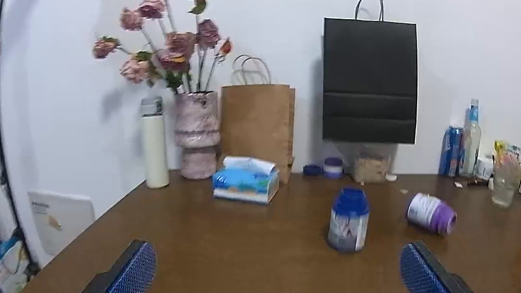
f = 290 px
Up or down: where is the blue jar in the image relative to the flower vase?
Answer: Down.
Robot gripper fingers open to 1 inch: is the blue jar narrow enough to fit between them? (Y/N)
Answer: N.
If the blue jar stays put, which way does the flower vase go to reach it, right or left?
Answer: Right.
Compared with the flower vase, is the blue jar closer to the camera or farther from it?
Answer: Closer.
